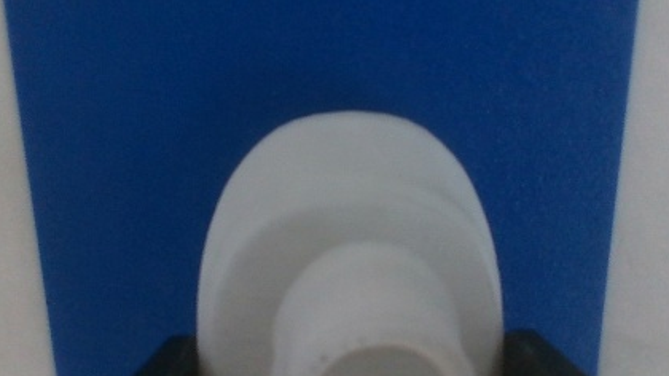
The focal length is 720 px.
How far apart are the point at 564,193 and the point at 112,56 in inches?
3.21

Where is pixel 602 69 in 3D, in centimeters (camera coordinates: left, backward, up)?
(-4.4, -12.1, 2.0)

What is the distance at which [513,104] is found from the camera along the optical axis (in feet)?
0.40

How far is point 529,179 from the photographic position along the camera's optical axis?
12.6 centimetres

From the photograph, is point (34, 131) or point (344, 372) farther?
point (34, 131)

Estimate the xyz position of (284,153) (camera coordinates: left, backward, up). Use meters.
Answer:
(0.008, -0.121, 0.006)

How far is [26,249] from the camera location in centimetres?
13.6

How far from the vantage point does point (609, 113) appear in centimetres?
12.2

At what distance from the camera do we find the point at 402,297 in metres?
0.10

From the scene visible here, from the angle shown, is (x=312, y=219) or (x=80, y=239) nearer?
(x=312, y=219)

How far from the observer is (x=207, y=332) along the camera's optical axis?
0.11 metres

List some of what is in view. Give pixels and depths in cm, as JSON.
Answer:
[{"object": "mat", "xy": [136, 112], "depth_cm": 12.7}, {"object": "shoe", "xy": [351, 289], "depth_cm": 9.6}]

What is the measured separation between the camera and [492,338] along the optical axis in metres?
0.11

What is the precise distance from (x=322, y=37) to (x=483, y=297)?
5.0 centimetres

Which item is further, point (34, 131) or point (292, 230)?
point (34, 131)

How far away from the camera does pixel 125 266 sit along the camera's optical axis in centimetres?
13.5

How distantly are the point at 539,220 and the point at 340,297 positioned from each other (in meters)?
0.05

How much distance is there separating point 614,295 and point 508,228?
0.02 metres
